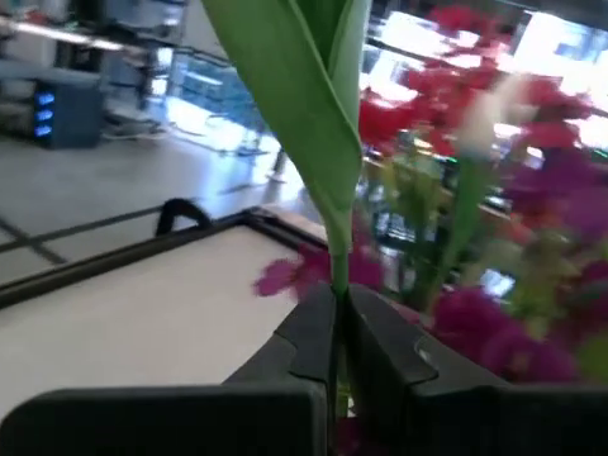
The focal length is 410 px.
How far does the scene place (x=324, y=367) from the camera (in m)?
0.06

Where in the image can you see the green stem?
(335,259)

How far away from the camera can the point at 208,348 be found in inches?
18.14

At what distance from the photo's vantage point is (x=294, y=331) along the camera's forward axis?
0.250 ft

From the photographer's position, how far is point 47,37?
3.10 m

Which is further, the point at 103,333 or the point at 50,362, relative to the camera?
the point at 103,333

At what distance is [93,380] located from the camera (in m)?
0.37

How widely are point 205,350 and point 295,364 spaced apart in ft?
1.39

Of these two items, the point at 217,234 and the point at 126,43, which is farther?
the point at 126,43

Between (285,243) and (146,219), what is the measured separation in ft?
7.06

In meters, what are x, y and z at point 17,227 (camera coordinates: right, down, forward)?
(-1.499, -0.004, 2.112)

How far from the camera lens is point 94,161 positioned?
3341mm

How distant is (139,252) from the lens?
1.883 ft

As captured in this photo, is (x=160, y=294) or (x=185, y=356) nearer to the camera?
(x=185, y=356)

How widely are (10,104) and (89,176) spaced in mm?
1146

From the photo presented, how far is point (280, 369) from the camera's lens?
62mm

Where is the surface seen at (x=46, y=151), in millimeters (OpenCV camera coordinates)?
(-2035, -605, 3203)

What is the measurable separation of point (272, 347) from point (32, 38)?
3.86 meters
